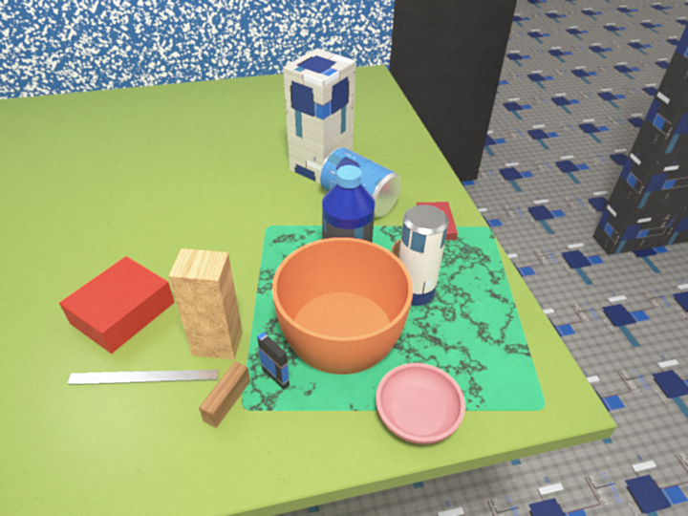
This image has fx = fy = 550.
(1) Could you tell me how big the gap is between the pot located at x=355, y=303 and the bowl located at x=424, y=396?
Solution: 0.8 in
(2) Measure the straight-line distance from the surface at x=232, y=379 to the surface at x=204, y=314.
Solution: 3.1 in
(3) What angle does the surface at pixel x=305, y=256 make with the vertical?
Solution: 2 degrees
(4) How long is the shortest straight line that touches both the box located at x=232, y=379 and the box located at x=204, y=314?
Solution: 0.9 in
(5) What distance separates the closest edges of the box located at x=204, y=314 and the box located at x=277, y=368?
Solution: 1.5 in
